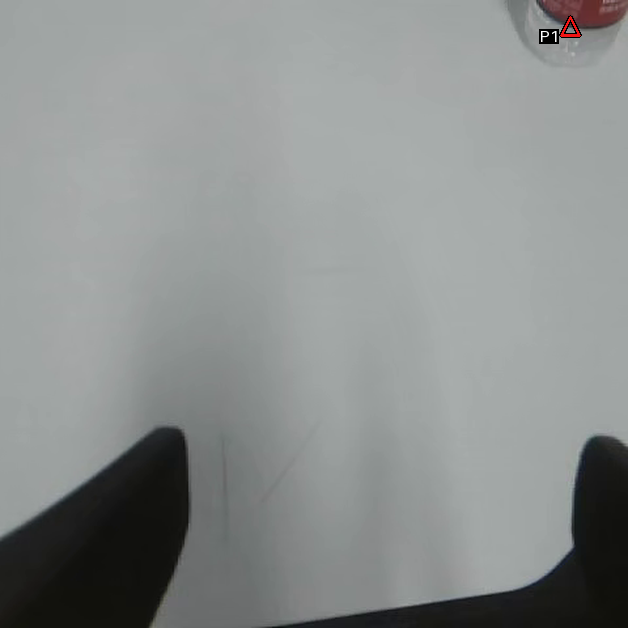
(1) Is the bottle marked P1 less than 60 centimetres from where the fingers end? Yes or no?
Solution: yes
